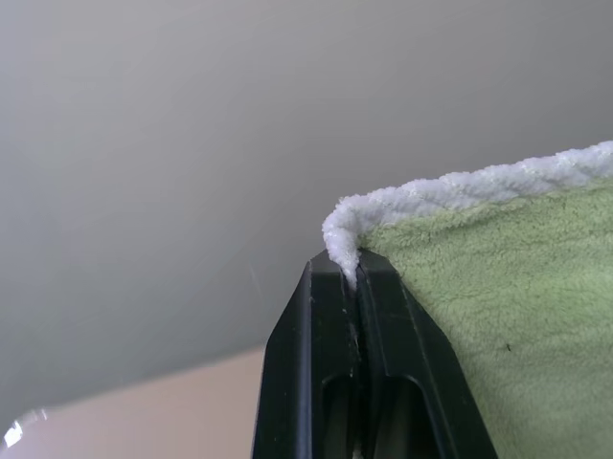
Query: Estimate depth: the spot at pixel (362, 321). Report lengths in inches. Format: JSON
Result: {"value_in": 2.8}
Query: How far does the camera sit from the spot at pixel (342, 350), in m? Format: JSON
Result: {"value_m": 0.063}
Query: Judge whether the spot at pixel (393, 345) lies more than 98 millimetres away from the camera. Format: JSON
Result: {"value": false}
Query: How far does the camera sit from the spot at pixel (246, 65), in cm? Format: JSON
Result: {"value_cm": 47.8}
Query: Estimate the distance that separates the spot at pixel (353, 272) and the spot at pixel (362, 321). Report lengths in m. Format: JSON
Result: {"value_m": 0.014}
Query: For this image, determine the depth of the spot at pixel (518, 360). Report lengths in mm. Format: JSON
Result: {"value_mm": 92}
